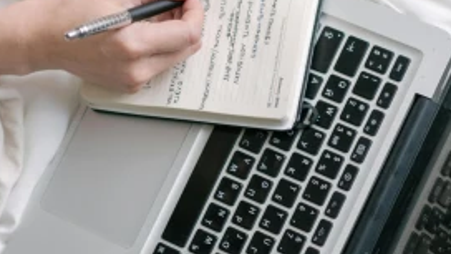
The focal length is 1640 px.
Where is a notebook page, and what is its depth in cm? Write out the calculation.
Pixel: (234, 45)
Edge pixels: (98, 107), (319, 0)
Span in pixels = sqrt((319 - 98)^2 + (107 - 0)^2) = 246 px
True span: about 14.8 cm
Depth = focal length * true span / span in pixels = 1640 * 14.8 / 246 = 98.7 cm
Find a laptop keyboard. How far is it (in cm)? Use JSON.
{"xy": [249, 243], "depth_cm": 96.9}
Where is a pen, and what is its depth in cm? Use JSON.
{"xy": [126, 17], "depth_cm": 96.7}
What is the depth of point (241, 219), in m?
0.97
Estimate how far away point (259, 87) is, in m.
0.98
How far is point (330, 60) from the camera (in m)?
0.99
